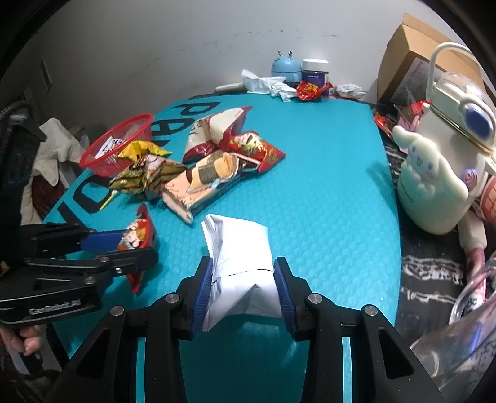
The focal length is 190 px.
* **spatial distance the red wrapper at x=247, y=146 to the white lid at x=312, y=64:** 35.2 cm
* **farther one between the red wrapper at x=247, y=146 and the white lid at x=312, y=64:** the white lid
